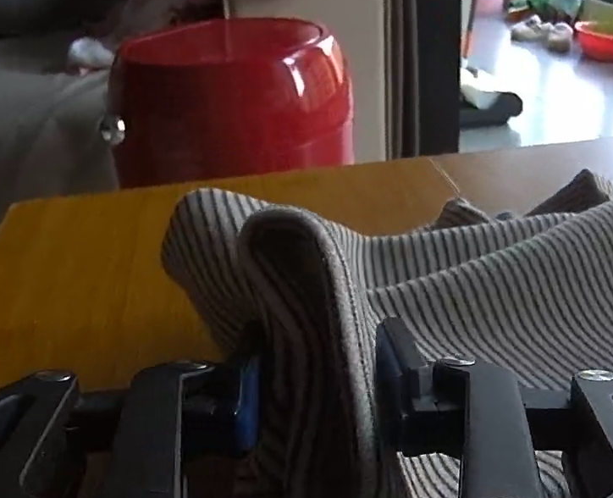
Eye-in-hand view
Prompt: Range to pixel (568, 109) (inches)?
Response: 78.5

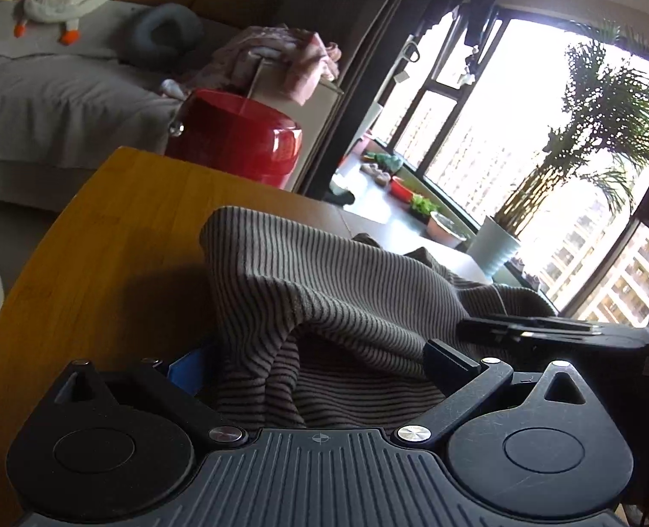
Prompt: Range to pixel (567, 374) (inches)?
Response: 3.0

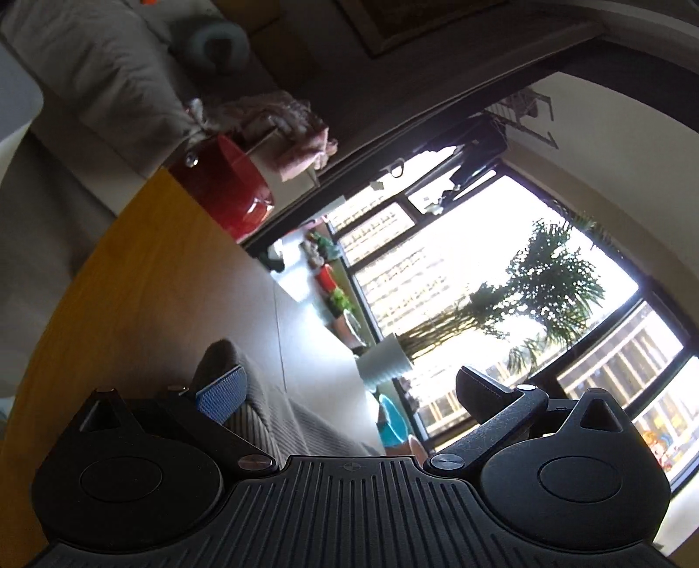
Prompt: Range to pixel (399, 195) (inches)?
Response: 150.6

